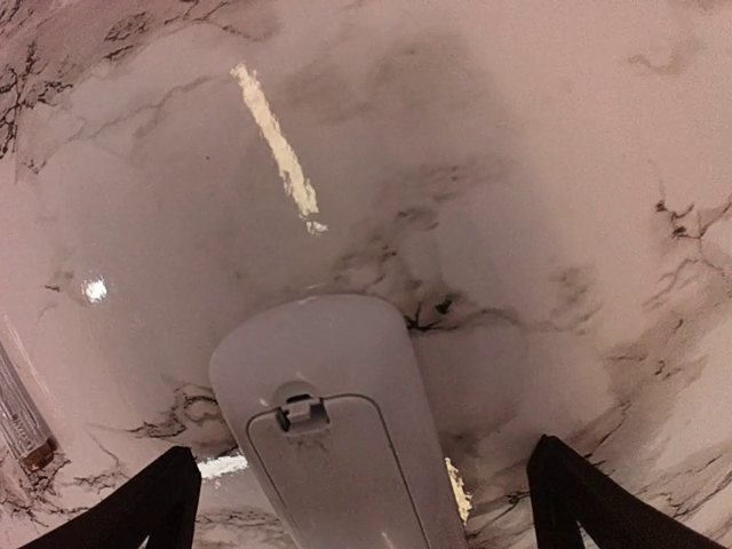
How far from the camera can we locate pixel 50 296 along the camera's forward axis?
0.092 metres

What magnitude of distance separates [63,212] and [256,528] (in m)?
0.111

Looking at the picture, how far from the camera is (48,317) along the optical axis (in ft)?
0.308

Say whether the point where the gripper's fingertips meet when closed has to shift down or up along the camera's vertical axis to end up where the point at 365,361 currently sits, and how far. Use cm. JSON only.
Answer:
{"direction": "up", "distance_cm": 3.4}

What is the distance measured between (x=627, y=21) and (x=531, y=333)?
88 millimetres

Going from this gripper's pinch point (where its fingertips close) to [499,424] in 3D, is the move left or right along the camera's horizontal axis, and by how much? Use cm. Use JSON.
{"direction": "right", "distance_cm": 3.5}

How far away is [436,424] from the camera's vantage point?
0.094 metres

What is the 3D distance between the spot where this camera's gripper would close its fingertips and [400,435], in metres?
0.026

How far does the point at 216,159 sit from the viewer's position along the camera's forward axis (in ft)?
0.276

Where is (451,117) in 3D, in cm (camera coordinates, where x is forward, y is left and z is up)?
(8.1, -2.1, 3.4)

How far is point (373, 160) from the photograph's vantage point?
0.083 meters

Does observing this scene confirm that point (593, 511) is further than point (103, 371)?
No

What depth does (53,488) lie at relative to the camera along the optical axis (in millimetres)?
108

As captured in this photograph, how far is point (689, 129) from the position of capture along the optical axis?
77 millimetres

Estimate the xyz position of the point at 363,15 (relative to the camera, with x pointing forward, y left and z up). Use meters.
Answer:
(0.077, -0.001, 0.058)

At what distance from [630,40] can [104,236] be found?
14.8 cm

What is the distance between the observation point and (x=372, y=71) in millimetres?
79

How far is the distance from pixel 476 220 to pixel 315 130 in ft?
0.133

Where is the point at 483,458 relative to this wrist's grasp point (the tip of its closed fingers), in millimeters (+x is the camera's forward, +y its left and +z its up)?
(2, -32, 0)

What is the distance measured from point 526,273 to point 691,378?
73 millimetres

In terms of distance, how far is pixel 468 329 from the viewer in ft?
0.292

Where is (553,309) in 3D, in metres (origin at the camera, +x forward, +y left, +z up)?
(0.087, -0.047, -0.009)

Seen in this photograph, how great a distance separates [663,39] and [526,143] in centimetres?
5.9

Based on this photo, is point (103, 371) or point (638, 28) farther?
point (103, 371)
